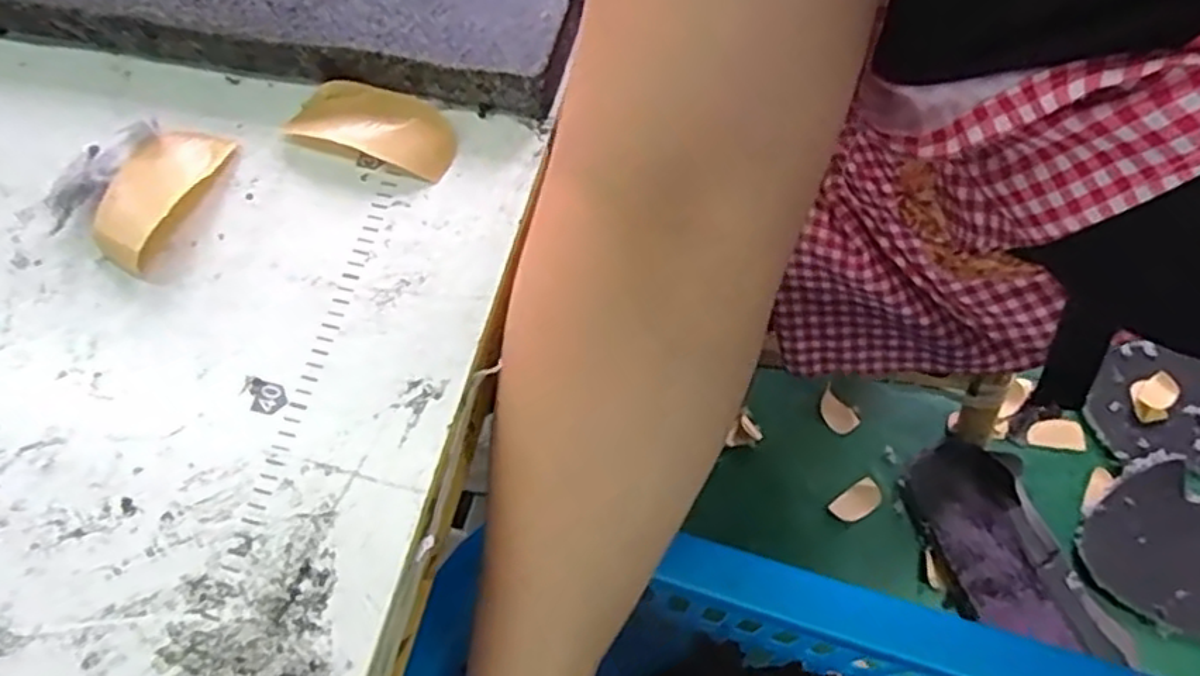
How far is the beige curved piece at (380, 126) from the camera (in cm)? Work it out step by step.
Edges: (301, 104), (456, 151)
Physical span ≈ 6.3 cm
Span in the image = √((456 - 301)² + (151 - 104)²) = 162 px
Focal length ≈ 790 px
Distance from the camera = focal length · physical span / span in the image = 790 · 6.3 / 162 = 30.7 cm
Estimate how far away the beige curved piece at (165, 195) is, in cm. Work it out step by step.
Edges: (216, 136), (113, 263)
Physical span ≈ 6.2 cm
Span in the image = √((216 - 113)² + (263 - 136)²) = 164 px
Distance from the camera = focal length · physical span / span in the image = 790 · 6.2 / 164 = 29.9 cm
